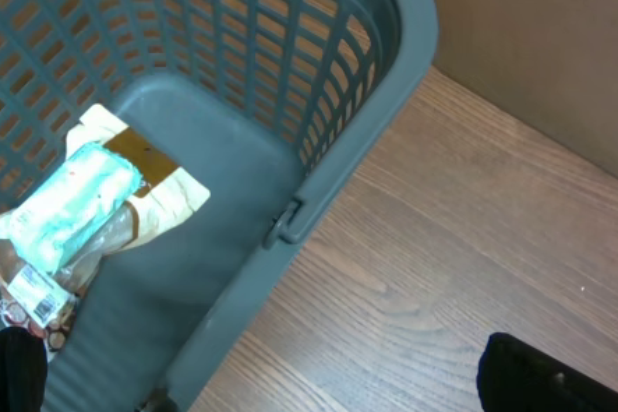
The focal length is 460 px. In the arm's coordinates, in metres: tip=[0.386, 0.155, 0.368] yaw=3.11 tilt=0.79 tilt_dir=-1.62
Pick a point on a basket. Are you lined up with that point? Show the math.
Basket: pixel (250, 45)
Where the gripper would land, going straight down: (248, 350)
Error right in the picture ≈ -0.002 m
Error up in the picture ≈ 0.240 m
Picture right, in the arm's axes = (cos(yaw), sin(yaw)) = (cos(3.11), sin(3.11)) = (-1.000, 0.032)
Picture up, in the arm's axes = (-sin(yaw), cos(yaw)) = (-0.032, -1.000)
Move = error right × picture right + error up × picture up = -0.002 × (-1.000, 0.032) + 0.240 × (-0.032, -1.000) = (-0.006, -0.240) m
Target = tip + move = (0.386, 0.155) + (-0.006, -0.240) = (0.380, -0.085) m
Distance to move = √((-0.006)² + (-0.240)²) = 0.240 m
Lined up (within 0.02 m)? 0.240 ≥ 0.02, so no
